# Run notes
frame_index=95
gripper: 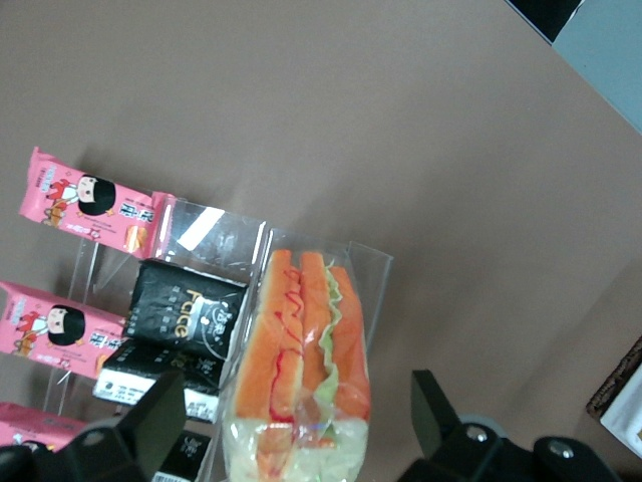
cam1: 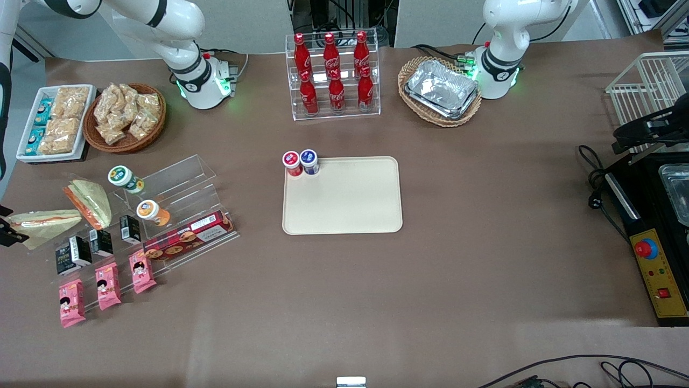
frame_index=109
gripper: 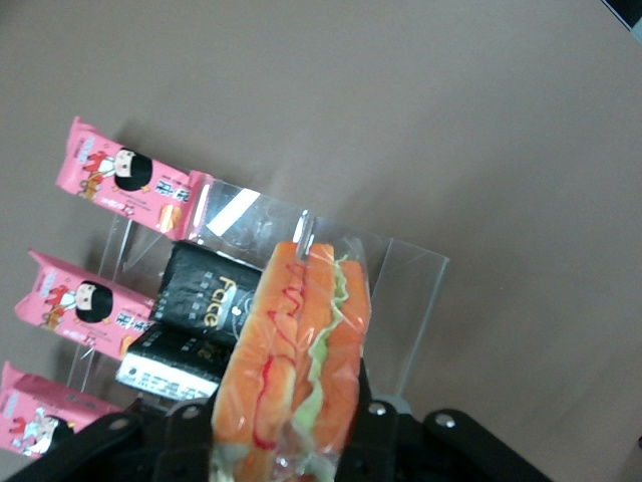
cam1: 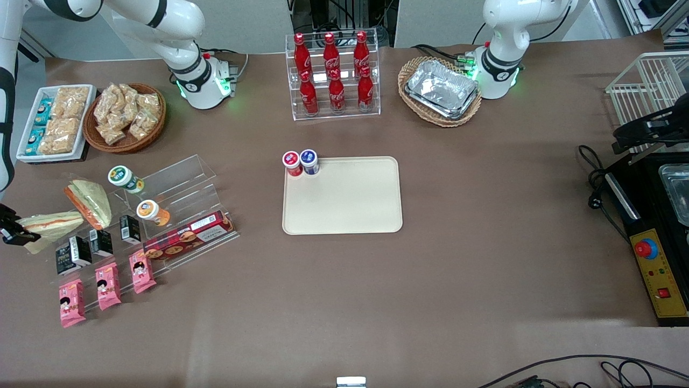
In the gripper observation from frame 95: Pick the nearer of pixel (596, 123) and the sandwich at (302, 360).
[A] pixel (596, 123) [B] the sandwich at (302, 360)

B

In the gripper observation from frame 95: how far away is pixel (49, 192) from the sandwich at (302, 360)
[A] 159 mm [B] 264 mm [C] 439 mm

B

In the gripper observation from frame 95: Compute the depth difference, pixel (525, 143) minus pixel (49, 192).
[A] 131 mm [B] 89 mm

B

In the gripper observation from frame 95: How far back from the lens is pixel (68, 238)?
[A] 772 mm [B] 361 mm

B

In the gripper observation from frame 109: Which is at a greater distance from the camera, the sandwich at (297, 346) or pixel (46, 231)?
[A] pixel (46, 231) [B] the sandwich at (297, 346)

A

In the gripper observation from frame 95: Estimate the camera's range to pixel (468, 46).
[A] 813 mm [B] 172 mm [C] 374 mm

C

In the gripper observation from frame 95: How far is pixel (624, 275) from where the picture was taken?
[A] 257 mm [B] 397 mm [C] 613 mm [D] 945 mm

B

